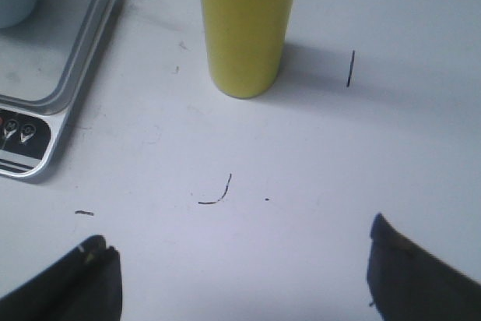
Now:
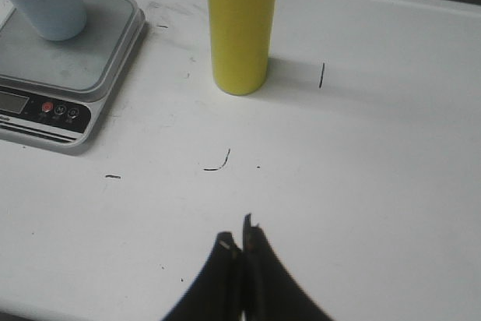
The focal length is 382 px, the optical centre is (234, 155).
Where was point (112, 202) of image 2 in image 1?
hidden
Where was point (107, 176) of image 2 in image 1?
[76, 212]
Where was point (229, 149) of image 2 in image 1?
[230, 174]
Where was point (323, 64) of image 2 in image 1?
[352, 52]
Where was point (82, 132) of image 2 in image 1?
[41, 157]
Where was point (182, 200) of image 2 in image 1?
[172, 245]
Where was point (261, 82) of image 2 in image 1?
[273, 80]
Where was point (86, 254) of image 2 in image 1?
hidden
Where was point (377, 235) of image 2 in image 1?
hidden
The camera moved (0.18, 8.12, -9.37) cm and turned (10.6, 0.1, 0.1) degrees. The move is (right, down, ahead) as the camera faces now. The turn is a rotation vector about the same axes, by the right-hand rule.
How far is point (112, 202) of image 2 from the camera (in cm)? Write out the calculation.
Same point in image 1: hidden, so can't triangulate
Estimated depth ≈ 37.7 cm
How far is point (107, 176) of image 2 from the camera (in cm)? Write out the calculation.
Same point in image 1: (76, 212)
Lens distortion: small
Corrected for the turn = (76, 212) rotated by (-10.6, -0.1, -0.1) degrees = (68, 288)
Disparity in y = 288 − 176 = 112 px
Pixels from centre = 288 − 155 = 133 px
Depth = (focal length × move down − pixels from centre × move ahead) ÷ disparity = (382 × 8.12 − 133 × (-9.37)) ÷ 112 = (3101.84 − (-1246.21)) ÷ 112 = 4348.05 ÷ 112 = 38.8 cm
